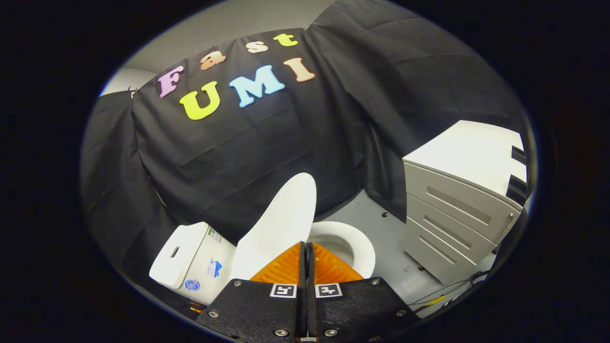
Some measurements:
does the camera sit more than 200 cm from the spot at pixel column 200, row 198
(a) Yes
(b) No
(b) No
Relative to the camera, is the spot at pixel column 393, row 124 farther off than the spot at pixel column 248, row 155?
(a) Yes
(b) No
(b) No
How far does the spot at pixel column 321, row 178 lie from the point of view of this shot?
(a) 51.8 cm
(b) 124.7 cm
(c) 33.3 cm
(d) 80.3 cm
(b) 124.7 cm
At what distance from the camera does the spot at pixel column 279, row 151 appear?
(a) 57.0 cm
(b) 110.8 cm
(c) 419.1 cm
(d) 215.5 cm
(b) 110.8 cm
